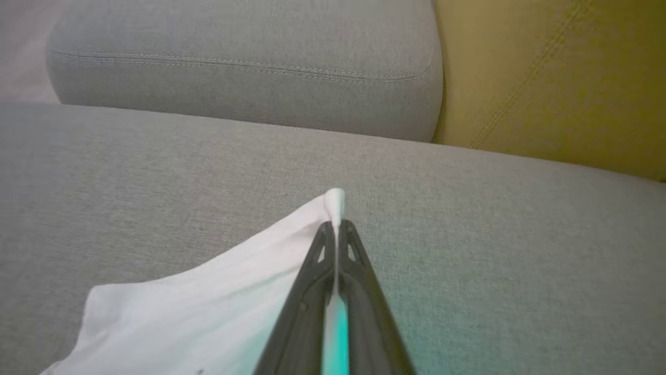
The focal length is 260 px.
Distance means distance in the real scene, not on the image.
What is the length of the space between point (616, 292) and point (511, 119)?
0.673 ft

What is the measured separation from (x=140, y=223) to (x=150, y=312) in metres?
0.06

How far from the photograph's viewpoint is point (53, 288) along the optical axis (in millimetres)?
127

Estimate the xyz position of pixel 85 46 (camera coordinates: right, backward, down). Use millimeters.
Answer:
(-309, -302, -202)

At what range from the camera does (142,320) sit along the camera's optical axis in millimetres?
114

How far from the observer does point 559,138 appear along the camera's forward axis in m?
0.27

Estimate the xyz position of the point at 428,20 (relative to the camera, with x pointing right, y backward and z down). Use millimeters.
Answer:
(133, -354, -265)

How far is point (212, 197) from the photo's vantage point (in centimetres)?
16.2

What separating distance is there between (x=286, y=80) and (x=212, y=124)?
0.442 ft

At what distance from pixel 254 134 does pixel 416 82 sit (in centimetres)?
22.5

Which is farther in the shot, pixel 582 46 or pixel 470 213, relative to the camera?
pixel 582 46

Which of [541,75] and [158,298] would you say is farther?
[541,75]

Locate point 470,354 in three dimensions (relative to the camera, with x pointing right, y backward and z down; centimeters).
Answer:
(6.6, -12.2, 7.1)

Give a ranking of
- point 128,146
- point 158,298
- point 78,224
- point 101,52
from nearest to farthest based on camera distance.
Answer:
point 158,298, point 78,224, point 128,146, point 101,52

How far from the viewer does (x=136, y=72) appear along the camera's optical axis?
12.00 inches

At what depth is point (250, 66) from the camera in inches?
11.70

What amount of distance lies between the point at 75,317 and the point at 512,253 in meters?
0.24

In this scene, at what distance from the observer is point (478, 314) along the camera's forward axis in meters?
0.13

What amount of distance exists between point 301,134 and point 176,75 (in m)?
0.22

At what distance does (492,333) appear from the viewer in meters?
0.13

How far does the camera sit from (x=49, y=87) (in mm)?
330

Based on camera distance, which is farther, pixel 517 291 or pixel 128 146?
pixel 128 146

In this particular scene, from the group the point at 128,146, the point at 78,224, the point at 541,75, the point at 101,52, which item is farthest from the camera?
the point at 101,52
